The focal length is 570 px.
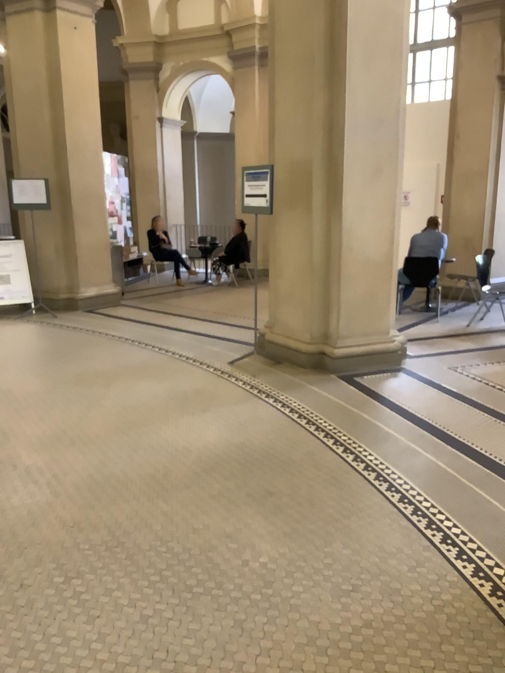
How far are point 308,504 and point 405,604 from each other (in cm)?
80

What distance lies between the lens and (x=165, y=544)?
8.48ft

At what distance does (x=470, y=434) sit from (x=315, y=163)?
104 inches

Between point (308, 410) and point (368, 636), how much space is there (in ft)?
7.30

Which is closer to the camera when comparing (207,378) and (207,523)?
(207,523)

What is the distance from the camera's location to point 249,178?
4.90m

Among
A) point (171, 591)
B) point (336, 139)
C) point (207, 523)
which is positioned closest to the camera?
point (171, 591)

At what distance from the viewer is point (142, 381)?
482 centimetres

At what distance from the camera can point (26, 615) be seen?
2.17 metres

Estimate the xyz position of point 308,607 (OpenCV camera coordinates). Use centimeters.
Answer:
(21, 106, 219)

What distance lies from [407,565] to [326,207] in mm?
3298

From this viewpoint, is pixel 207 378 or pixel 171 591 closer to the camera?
pixel 171 591

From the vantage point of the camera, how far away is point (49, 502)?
2.95 metres

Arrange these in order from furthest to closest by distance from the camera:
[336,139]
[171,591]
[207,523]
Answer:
1. [336,139]
2. [207,523]
3. [171,591]

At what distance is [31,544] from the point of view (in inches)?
102

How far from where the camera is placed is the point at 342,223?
484 cm

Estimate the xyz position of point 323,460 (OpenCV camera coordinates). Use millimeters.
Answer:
(422, 758, 3412)

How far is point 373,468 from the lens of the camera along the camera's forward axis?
3297 mm

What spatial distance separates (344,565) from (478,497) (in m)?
0.97

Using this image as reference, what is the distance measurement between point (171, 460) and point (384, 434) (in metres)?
1.41

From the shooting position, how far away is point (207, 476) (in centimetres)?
322

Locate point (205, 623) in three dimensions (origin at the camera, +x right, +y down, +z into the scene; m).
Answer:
(-0.18, 1.08, 2.11)

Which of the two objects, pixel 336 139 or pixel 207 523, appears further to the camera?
pixel 336 139
